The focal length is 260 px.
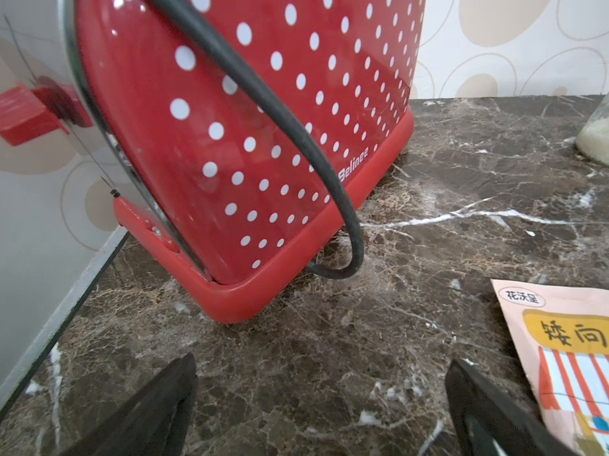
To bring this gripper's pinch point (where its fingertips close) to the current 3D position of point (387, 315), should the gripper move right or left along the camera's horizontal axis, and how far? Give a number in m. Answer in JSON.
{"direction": "right", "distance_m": 0.053}

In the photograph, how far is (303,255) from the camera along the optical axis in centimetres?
18.6

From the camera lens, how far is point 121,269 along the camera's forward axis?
23.4 centimetres

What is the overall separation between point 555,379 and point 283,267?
16.6cm

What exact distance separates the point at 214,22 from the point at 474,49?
0.396m

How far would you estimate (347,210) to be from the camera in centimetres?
11.6

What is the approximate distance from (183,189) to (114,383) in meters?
0.151

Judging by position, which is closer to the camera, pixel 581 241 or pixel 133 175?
pixel 133 175

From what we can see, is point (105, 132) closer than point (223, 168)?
Yes

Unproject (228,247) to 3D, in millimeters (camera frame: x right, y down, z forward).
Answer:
(-40, 10, 140)

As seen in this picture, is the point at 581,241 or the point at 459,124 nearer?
the point at 581,241

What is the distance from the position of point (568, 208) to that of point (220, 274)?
287 millimetres

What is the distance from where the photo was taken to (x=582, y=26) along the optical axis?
29.9 cm

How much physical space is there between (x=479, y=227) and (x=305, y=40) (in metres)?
0.193

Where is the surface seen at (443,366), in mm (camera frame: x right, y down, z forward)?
(87, 81, 153)

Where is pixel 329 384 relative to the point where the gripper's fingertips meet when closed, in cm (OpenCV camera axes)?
(1.0, 4.0, 6.1)

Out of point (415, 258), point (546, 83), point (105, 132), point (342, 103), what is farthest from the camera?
point (546, 83)

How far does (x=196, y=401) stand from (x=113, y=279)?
13.1cm

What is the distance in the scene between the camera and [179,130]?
0.094 meters

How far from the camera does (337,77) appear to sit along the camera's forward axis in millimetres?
138

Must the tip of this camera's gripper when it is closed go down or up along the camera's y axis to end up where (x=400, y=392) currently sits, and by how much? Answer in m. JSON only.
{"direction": "down", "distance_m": 0.041}

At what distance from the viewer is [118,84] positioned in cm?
8.1

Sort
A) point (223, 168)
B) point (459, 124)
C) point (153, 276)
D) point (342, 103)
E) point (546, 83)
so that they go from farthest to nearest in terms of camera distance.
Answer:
point (546, 83)
point (459, 124)
point (153, 276)
point (342, 103)
point (223, 168)

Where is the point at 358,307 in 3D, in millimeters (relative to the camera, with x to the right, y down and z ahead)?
(39, 54, 182)

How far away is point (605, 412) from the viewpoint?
0.406 ft

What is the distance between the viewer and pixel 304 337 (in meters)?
0.176

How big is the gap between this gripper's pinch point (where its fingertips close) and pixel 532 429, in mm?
62
